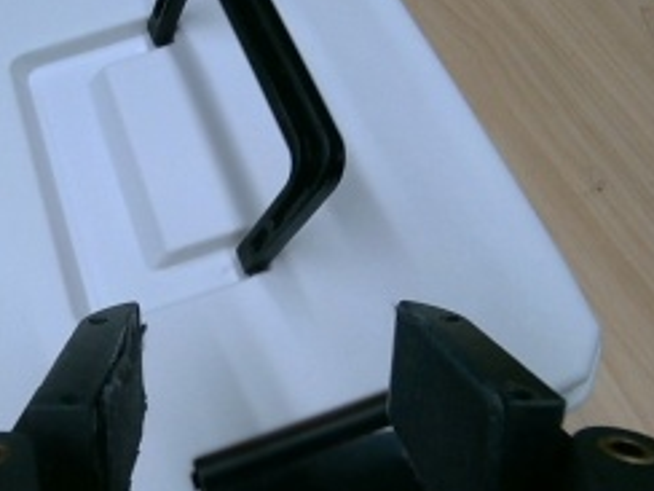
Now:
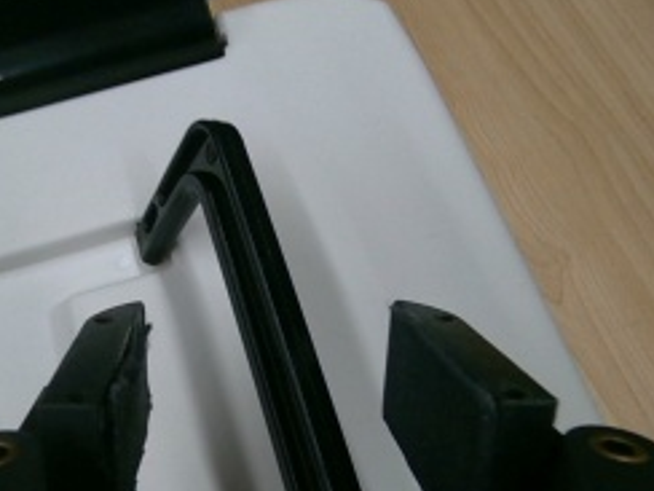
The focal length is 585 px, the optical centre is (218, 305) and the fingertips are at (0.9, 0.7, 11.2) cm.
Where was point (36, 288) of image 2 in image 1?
[75, 69]
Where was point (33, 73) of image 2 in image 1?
out of view
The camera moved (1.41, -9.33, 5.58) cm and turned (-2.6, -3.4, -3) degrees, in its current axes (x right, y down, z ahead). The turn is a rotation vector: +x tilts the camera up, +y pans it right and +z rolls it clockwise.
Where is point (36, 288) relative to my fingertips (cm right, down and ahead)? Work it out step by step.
In image 1: (75, 69)
Lens distortion: small
With the camera's turn undone = (75, 69) rotated by (2.6, 3.4, 3) degrees = (122, 34)
Shift in y = 34 - 288 = -254 px
Pixels from centre = 34 - 305 = -271 px
Depth = (focal length * move down - pixels from centre * move ahead) / shift = (585 * (-9.33) - (-271) * 5.58) / (-254) = (-5458.05 - (-1512.18)) / (-254) = -3945.87 / (-254) = 15.5 cm
Right of the camera = (x - centre x) * depth / focal length = (36 - 218) * 15.5 / 585 = -4.8 cm
Down from the camera = (y - centre y) * depth / focal length = (288 - 305) * 15.5 / 585 = -0.5 cm
Offset = (right, down, depth) - fingertips = (-4.8, -0.5, 15.5) - (0.9, 0.7, 11.2) = (-5.7, -1.2, 4.3) cm
If I closed now, would that point be between the fingertips? no
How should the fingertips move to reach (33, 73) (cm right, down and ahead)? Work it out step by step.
In image 1: out of view, so can't triangulate
Depth ≈ 16.4 cm
Right of the camera = (x - centre x) * depth / focal length = (33 - 218) * 16.4 / 585 = -5.2 cm
Down from the camera = (y - centre y) * depth / focal length = (73 - 305) * 16.4 / 585 = -6.5 cm
Offset = (right, down, depth) - fingertips = (-5.2, -6.5, 16.4) - (0.9, 0.7, 11.2) = (-6.1, -7.2, 5.2) cm
If I closed now, would that point be between the fingertips? no
